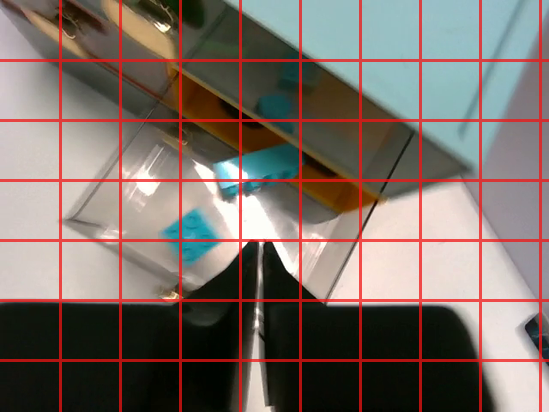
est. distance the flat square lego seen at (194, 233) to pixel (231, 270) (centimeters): 14.1
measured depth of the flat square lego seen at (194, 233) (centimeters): 23.9
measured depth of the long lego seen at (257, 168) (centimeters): 24.0
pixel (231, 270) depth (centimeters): 10.5
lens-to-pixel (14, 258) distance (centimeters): 30.2
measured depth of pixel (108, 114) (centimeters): 33.6
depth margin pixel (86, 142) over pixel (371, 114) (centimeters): 18.4
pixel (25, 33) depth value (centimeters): 30.0
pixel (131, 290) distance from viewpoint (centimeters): 32.0
